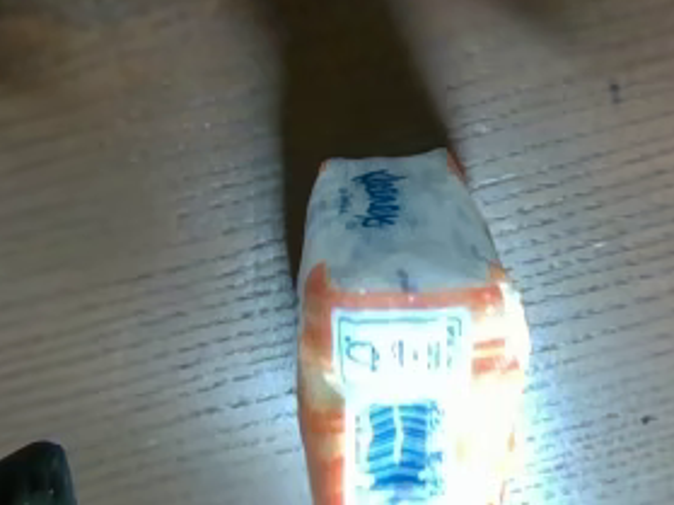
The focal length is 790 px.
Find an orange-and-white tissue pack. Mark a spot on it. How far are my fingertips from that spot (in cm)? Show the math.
Where the fingertips would meet: at (406, 490), depth ≈ 9.5 cm
Orange-and-white tissue pack: at (416, 344), depth ≈ 10.3 cm
Ahead = object depth - fingertip depth = 10.3 - 9.5 = 0.8 cm
Right of the fingertips ≈ 0.1 cm
Down from the fingertips ≈ -1.6 cm
Total distance = √(ahead² + right² + down²) = √(0.8² + 0.1² + (-1.6)²) = 1.8 cm
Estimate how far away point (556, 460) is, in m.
0.179
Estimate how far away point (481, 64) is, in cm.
14.5
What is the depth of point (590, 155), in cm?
15.4
